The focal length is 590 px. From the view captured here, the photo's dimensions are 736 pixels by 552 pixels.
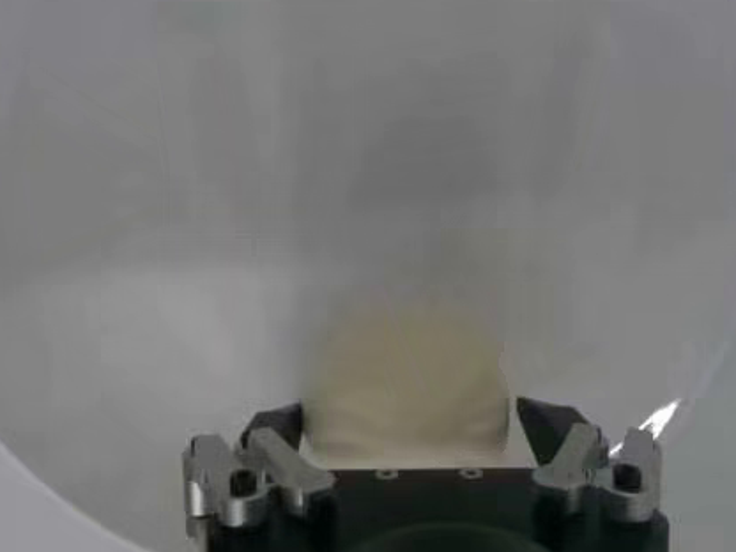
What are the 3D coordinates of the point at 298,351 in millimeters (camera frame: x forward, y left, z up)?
(222, 26, -29)

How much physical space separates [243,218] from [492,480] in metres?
0.123

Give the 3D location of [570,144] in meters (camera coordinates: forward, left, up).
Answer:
(0.224, -0.079, 0.051)

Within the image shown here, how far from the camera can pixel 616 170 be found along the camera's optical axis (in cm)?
22.7

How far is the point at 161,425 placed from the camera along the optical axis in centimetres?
21.6

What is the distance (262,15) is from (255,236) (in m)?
0.076

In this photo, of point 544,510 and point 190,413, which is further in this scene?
point 190,413

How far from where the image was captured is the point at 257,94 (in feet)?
0.677

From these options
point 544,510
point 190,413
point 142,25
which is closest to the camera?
point 544,510

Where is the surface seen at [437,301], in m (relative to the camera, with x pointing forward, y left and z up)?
(0.227, -0.027, -0.010)

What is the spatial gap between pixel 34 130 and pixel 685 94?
235 mm

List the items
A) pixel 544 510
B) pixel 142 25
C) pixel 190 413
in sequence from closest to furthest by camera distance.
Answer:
1. pixel 544 510
2. pixel 142 25
3. pixel 190 413

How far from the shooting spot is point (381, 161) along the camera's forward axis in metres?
0.216

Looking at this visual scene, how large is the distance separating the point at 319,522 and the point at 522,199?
141mm

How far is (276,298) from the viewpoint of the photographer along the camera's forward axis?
218mm

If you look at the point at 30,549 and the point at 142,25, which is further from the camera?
the point at 30,549

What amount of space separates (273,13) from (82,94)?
7.0cm

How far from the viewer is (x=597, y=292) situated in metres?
0.234

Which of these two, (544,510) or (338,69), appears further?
(338,69)

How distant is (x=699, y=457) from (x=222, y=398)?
214mm

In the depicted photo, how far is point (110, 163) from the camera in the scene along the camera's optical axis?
0.662 feet

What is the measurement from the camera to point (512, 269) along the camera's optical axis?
0.752ft

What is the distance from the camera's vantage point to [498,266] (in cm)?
22.8
